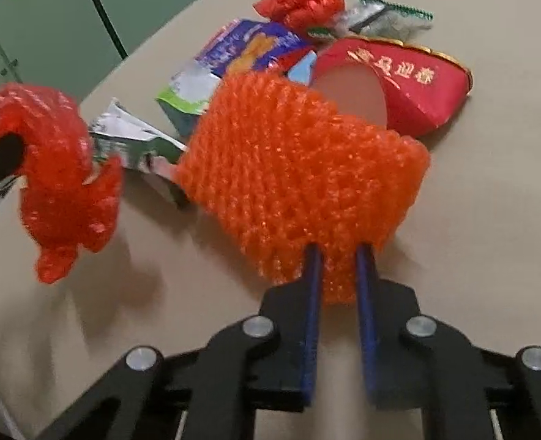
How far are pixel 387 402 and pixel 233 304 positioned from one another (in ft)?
0.364

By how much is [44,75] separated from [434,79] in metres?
1.515

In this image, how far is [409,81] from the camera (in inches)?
7.06

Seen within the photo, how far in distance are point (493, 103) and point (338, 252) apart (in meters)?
0.148

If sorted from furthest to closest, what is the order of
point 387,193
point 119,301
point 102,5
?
point 102,5
point 119,301
point 387,193

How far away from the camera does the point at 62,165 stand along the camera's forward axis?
153 millimetres

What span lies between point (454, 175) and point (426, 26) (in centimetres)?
16.3

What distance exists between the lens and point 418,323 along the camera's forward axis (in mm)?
76

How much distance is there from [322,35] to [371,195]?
0.653 ft

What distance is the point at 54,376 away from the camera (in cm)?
17.8

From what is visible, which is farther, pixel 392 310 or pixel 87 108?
pixel 87 108

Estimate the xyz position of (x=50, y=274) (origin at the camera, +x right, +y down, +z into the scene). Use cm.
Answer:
(-10.8, 3.0, 16.0)

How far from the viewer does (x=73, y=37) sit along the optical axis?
46.24 inches

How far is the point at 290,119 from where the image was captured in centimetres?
12.6

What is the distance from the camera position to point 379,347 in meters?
0.075

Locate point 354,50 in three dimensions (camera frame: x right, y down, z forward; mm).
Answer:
(49, -102, 206)

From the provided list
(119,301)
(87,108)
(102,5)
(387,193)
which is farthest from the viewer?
(102,5)

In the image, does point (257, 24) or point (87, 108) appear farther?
point (87, 108)

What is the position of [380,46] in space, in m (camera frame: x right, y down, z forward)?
(0.066, -0.106, 0.206)

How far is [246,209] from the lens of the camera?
131mm

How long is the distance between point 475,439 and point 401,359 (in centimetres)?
2.7

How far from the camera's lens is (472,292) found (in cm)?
13.0

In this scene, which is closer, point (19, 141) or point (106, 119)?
point (19, 141)
